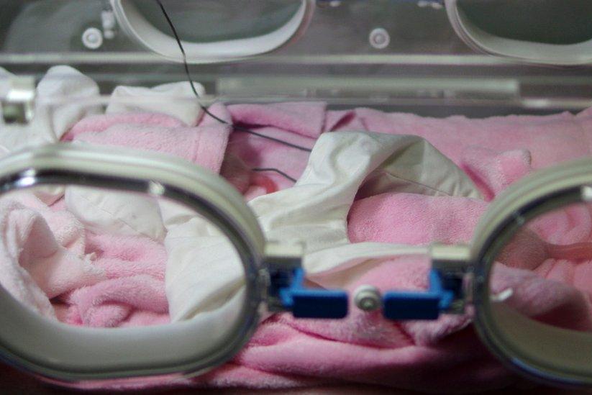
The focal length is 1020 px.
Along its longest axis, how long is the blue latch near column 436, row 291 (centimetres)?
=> ~6.9 cm
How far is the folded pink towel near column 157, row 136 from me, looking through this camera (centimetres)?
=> ~98.9 cm
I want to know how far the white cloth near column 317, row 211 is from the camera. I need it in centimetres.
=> ~91.6 cm
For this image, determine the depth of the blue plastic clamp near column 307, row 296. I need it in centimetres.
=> ~72.2 cm
